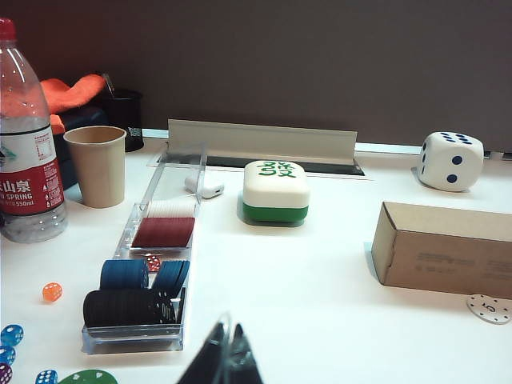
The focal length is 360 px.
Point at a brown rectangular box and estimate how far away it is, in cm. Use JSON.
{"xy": [433, 248], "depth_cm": 35.7}
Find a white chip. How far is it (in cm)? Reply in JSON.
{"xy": [491, 310], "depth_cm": 35.6}
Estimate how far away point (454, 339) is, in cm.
32.0
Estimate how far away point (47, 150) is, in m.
0.380
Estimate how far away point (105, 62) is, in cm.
68.2
